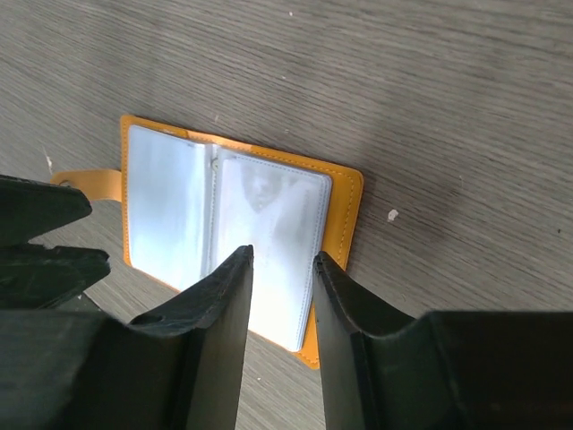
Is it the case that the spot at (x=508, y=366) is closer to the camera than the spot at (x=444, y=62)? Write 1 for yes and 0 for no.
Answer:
1
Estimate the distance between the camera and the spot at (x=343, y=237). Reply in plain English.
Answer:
It's 16 centimeters away.
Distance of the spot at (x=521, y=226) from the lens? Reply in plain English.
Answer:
Looks like 12 centimeters.
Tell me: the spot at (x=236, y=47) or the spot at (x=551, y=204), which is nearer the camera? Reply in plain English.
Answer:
Going with the spot at (x=551, y=204).
